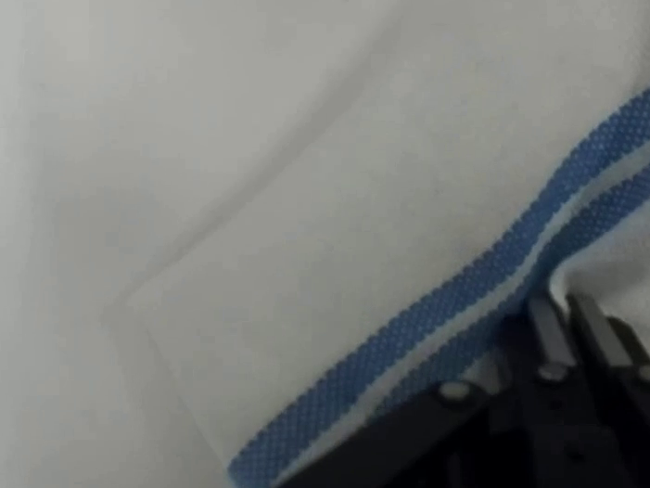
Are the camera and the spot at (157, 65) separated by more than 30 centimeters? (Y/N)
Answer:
N
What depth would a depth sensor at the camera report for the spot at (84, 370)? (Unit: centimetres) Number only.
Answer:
18.5
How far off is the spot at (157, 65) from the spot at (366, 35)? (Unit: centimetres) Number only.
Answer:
5.2
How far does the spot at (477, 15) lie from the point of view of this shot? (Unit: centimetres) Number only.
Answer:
16.5
